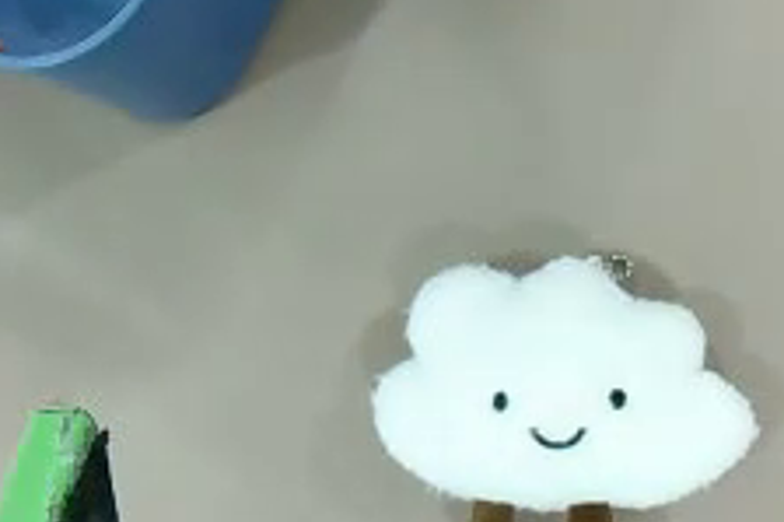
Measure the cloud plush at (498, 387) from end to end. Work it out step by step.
Real size ≈ 9.7 cm
Edge pixels: (375, 392), (721, 379)
Size in the image = √((721 − 375)² + (392 − 379)²) = 346 px
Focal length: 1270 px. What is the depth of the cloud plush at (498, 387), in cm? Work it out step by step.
Distance = focal length × real size ÷ size in the image = 1270 × 9.7 ÷ 346 = 35.6 cm
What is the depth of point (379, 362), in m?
0.389
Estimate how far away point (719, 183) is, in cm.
38.0
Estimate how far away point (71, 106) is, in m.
0.432
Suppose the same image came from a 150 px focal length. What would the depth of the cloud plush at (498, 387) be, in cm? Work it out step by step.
Distance = focal length × real size ÷ size in the image = 150 × 9.7 ÷ 346 = 4.2 cm
